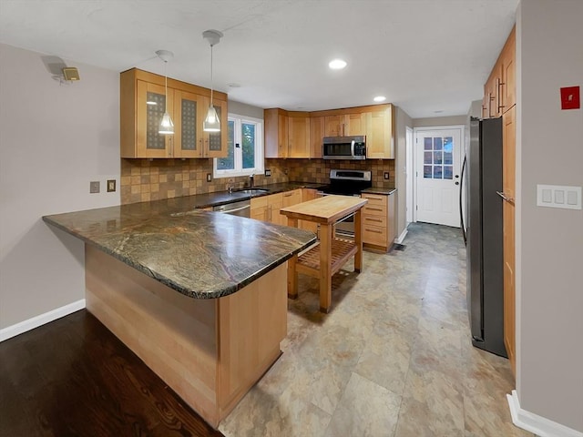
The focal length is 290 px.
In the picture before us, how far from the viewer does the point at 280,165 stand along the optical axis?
5395 millimetres

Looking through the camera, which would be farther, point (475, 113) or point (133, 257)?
point (475, 113)

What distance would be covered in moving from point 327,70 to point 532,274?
2.29 m

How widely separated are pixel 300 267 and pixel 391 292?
40.0 inches

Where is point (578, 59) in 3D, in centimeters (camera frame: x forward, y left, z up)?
(126, -127, 70)

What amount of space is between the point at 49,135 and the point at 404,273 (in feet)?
12.6

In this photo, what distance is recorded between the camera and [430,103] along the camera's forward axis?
4223 mm

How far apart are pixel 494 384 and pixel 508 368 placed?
24cm

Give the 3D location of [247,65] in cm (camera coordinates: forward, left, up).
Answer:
(258, 40, 139)

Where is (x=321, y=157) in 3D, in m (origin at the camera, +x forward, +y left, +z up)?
(4.95, -0.51, 1.06)

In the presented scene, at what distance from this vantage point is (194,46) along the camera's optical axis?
2.16 m

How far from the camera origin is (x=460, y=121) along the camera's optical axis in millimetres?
5328

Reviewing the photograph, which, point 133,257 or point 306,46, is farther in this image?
point 306,46

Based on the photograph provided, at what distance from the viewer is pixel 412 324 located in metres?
2.41

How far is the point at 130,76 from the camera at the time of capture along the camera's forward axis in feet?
8.80

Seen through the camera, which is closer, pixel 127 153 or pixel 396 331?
pixel 396 331

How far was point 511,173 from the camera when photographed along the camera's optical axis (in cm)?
170

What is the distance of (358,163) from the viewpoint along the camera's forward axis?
505cm

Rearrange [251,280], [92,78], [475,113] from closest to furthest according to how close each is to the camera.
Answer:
[251,280]
[92,78]
[475,113]

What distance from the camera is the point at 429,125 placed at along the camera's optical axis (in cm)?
561

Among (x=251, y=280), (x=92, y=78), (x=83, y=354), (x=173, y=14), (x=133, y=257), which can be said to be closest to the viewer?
(x=251, y=280)

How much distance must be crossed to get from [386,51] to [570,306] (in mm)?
2037

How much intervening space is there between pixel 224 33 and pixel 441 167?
5.08m
